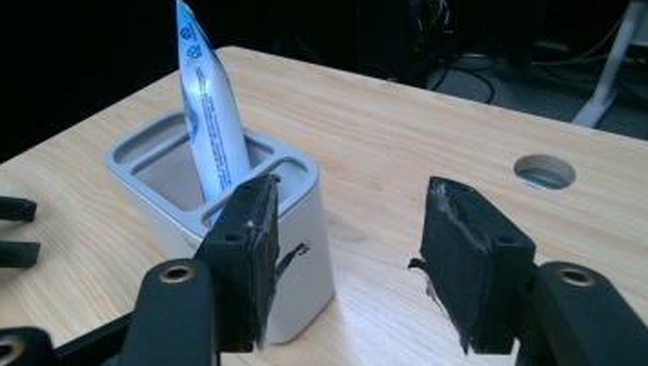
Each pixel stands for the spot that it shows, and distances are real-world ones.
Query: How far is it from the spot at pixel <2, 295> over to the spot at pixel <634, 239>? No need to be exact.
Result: ~507mm
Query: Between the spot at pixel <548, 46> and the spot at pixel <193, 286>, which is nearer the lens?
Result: the spot at pixel <193, 286>
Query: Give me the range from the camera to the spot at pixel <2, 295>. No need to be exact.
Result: ~328mm
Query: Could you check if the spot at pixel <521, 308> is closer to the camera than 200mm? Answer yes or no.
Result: yes
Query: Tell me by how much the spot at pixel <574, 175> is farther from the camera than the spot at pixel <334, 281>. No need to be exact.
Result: ~52mm
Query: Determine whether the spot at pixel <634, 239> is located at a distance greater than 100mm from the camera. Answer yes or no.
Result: yes
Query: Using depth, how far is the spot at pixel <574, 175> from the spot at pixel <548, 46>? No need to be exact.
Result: ~1878mm
